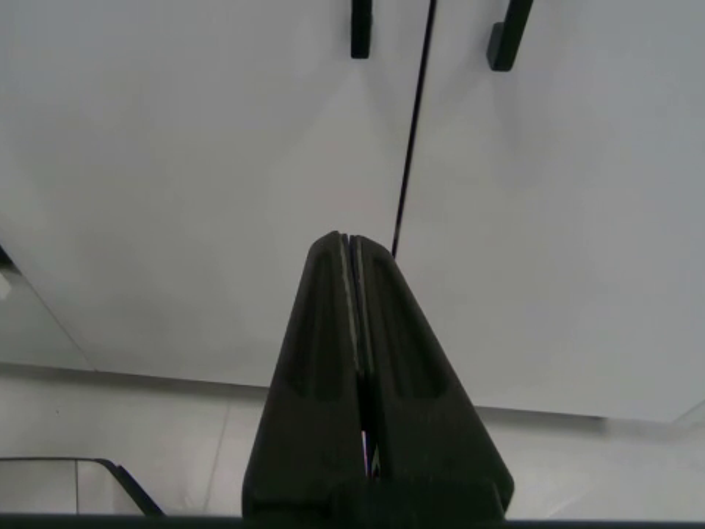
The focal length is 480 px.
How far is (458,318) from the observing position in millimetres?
549

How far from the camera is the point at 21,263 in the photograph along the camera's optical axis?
475mm

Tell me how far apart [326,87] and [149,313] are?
1.216ft

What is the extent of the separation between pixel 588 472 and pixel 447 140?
1.999 ft

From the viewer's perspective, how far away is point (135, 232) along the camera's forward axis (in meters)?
0.44

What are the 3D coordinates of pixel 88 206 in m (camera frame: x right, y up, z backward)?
(-0.234, 0.051, -0.407)

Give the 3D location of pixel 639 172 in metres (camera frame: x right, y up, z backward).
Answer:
(0.215, 0.069, -0.378)

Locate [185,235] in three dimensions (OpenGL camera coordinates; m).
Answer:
(-0.157, 0.027, -0.441)

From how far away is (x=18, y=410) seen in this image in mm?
716

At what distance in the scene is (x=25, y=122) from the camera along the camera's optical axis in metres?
0.34

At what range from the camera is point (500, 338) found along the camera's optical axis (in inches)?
22.96

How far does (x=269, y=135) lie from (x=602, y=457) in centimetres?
70.0

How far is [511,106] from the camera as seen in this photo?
0.33 metres

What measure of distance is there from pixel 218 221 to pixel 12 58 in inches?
7.52

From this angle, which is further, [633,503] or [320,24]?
[633,503]

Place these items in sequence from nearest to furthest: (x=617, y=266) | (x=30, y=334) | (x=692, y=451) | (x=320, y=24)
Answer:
1. (x=320, y=24)
2. (x=617, y=266)
3. (x=30, y=334)
4. (x=692, y=451)

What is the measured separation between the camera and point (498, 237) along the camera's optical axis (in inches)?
17.24

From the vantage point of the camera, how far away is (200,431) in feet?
2.36

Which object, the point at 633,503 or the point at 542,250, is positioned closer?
the point at 542,250

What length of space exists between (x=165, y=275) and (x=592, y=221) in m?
0.41

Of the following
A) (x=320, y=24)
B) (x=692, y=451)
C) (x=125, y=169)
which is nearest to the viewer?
(x=320, y=24)

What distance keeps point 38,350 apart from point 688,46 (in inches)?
30.00

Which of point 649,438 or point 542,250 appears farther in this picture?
point 649,438
